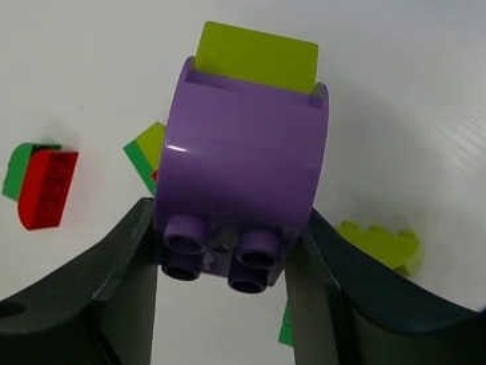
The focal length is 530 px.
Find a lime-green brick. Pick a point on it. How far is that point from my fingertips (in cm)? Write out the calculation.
Where the fingertips would meet: pixel (222, 209), depth ~ 14.9 cm
Lime-green brick: pixel (232, 52), depth ~ 13.3 cm
Forward = object depth - fingertip depth = 13.3 - 14.9 = -1.6 cm
Right of the fingertips ~ 0.3 cm
Down from the fingertips ~ -4.2 cm
Distance = sqrt(forward**2 + right**2 + down**2) = sqrt((-1.6)**2 + 0.3**2 + (-4.2)**2) = 4.5 cm
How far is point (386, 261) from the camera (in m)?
0.273
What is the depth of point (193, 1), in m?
0.373
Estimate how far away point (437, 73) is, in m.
0.297
